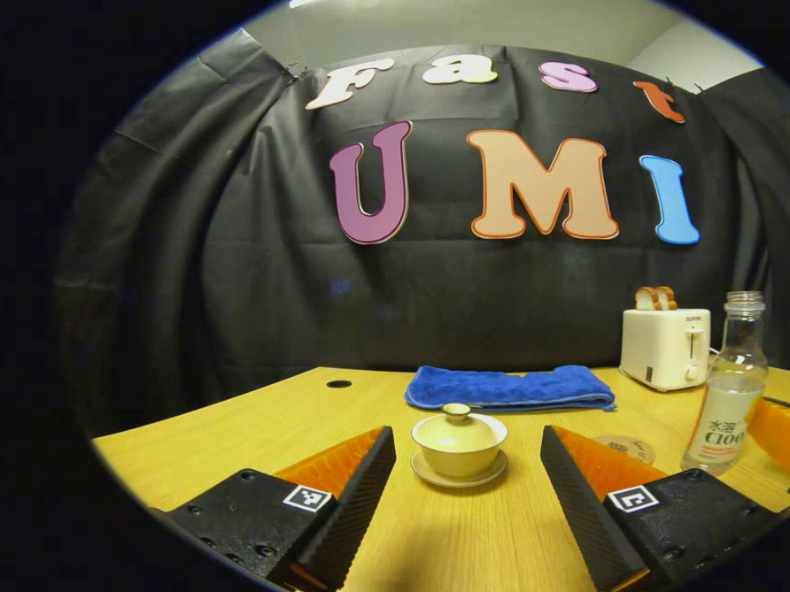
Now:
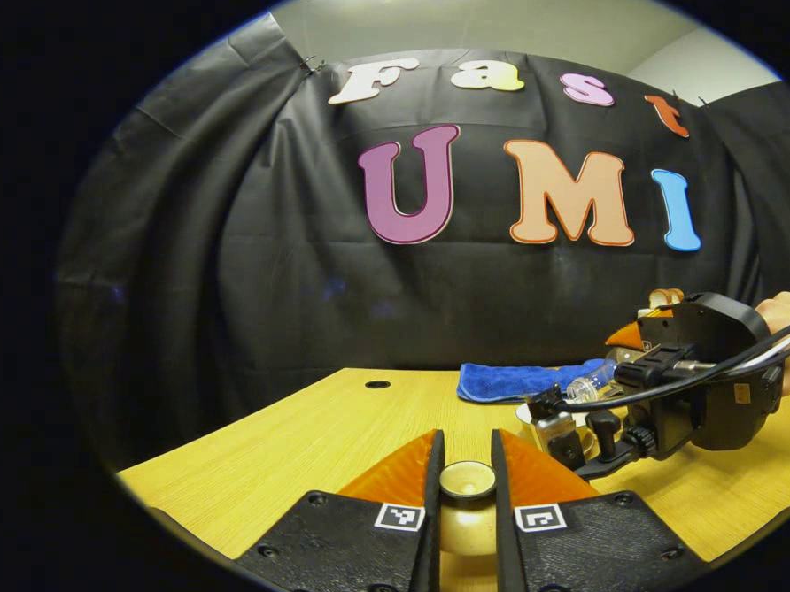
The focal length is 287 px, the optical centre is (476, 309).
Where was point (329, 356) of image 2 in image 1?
[304, 355]
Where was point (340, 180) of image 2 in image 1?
[314, 183]
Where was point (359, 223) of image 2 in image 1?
[330, 224]
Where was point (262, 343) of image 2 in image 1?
[242, 342]
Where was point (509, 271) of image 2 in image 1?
[475, 269]
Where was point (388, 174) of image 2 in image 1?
[353, 175]
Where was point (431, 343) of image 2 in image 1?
[398, 344]
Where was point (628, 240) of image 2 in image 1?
[611, 232]
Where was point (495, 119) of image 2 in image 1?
[464, 112]
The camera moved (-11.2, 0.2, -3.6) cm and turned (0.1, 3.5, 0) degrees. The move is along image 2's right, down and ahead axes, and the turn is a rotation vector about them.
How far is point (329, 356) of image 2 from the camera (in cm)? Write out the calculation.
Match in image 1: (304, 355)
Lens distortion: too large to triangulate
Depth: about 63.6 cm
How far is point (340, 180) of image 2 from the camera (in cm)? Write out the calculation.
Match in image 1: (314, 183)
Lens distortion: too large to triangulate
Depth: about 59.3 cm
